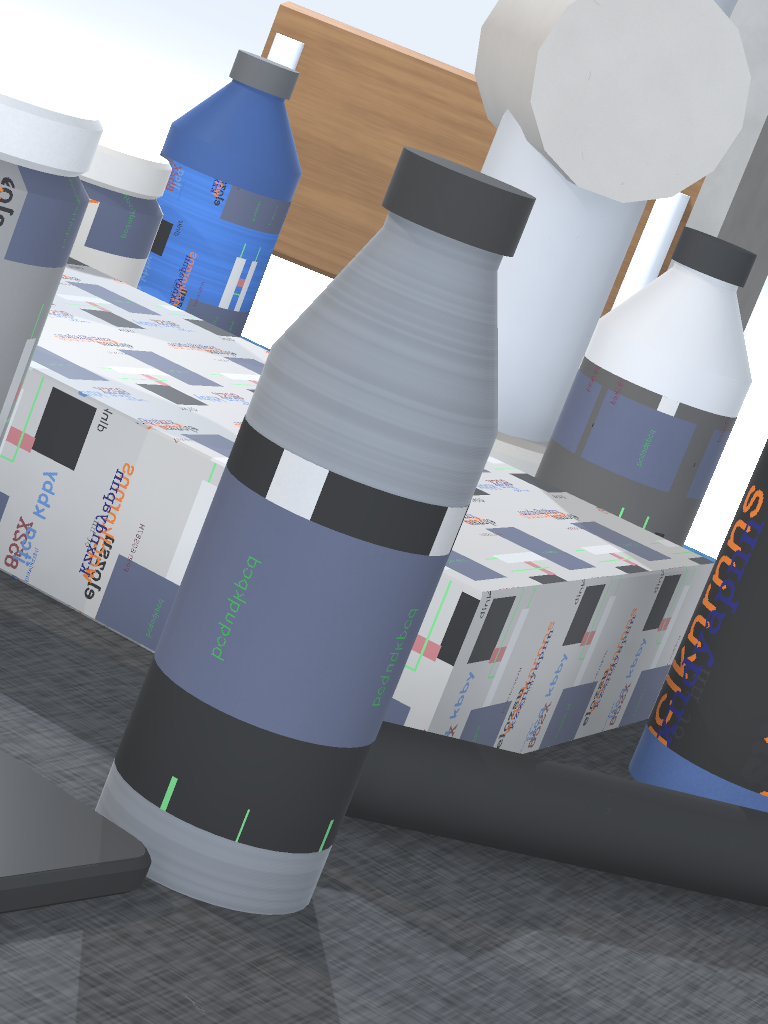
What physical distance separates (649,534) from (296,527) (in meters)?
0.332

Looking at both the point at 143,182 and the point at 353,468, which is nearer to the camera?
the point at 353,468

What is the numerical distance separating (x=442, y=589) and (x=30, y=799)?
16.1 cm

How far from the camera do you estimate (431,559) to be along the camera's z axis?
0.534m

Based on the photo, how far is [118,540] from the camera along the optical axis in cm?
70.2

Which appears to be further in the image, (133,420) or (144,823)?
(133,420)

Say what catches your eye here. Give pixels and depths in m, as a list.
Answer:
- bottle (322, 552): 0.522 m

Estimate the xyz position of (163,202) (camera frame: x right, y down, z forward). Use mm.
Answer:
(-101, -141, 1155)

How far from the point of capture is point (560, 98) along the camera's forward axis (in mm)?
1026

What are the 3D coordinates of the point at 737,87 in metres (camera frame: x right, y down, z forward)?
(0.145, -0.174, 1.039)

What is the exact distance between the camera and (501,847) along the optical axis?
639mm

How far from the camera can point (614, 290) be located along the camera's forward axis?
7.651 ft

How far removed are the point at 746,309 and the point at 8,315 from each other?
297.8 cm

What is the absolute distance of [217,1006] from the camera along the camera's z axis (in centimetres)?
48.9

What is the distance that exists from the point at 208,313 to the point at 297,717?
0.648 meters

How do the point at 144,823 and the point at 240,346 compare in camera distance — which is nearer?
the point at 144,823

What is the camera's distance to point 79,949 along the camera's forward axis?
0.490 meters

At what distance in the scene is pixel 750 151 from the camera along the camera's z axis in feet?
10.716
